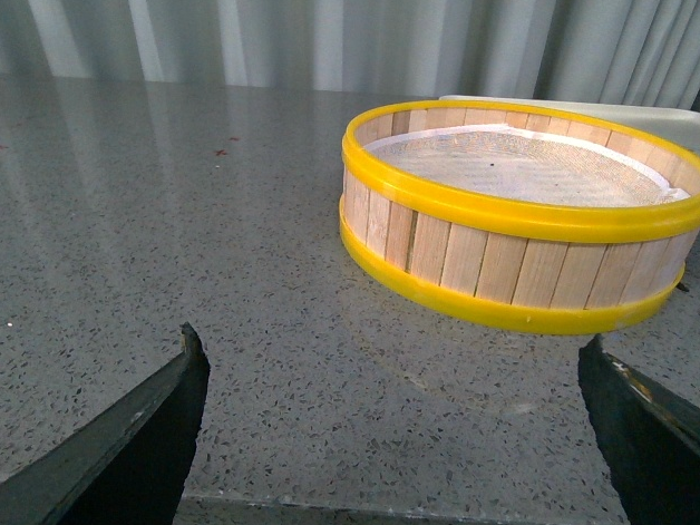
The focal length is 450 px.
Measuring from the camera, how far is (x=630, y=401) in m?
0.08

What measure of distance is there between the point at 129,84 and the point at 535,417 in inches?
30.15

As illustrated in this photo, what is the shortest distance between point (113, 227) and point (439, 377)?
0.764 feet

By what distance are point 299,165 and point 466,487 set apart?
32.4 centimetres

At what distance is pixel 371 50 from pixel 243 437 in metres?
0.70

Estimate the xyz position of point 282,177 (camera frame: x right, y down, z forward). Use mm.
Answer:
(-58, -73, 385)

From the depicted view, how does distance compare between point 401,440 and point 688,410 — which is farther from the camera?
point 401,440

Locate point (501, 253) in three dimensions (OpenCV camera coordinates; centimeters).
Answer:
(6.8, -0.4, 20.2)

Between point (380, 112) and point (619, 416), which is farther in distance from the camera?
point (380, 112)

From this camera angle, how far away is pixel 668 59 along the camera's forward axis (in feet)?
2.19

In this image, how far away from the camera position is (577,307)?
21.1 centimetres

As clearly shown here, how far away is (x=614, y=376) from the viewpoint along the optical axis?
87 mm

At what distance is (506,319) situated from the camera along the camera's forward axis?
0.22 meters

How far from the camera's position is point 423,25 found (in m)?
0.68

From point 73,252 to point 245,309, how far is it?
0.12 meters

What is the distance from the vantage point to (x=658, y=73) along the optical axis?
0.68 meters

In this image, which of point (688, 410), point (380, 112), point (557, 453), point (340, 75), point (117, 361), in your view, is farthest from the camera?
point (340, 75)

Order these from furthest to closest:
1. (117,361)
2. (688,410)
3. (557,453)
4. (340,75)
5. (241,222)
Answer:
(340,75) > (241,222) > (117,361) > (557,453) > (688,410)

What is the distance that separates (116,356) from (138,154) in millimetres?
287

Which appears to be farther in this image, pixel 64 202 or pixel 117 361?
pixel 64 202

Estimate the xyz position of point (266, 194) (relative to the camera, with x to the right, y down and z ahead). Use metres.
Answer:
(-0.066, -0.054, 0.353)

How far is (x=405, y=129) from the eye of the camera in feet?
1.18

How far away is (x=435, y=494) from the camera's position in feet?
0.49
